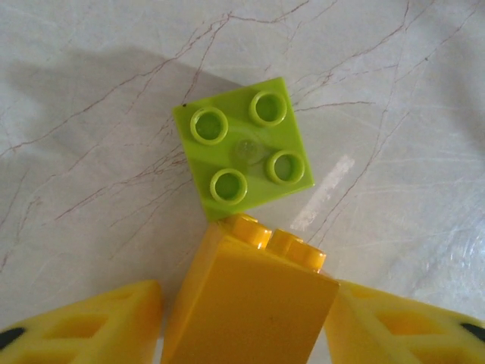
Question: Based on the photo, is the lime green brick @ (239, 134) too wide to grip with fingers that open to 7.1 cm? (yes/no)
Answer: no

Question: Is the glossy yellow-orange brick @ (255, 299) down or up from the lime green brick @ (239, 134) as it appears in the image?
Answer: down

